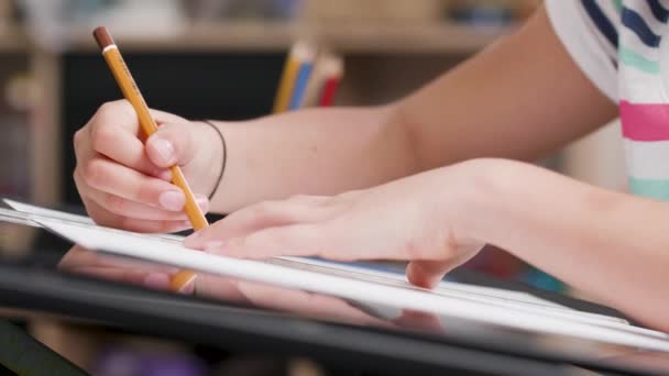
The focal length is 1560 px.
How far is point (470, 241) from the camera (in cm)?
73.7
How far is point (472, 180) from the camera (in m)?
0.73
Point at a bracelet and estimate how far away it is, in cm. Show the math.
Pixel: (225, 156)
Edges: (210, 120), (212, 197)
Span in pixels = √((212 - 210)² + (197 - 120)²) = 77 px
Real span ≈ 4.8 cm
Depth = focal length × real span / span in pixels = 1560 × 4.8 / 77 = 97.2 cm
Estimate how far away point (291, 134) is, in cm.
103.6
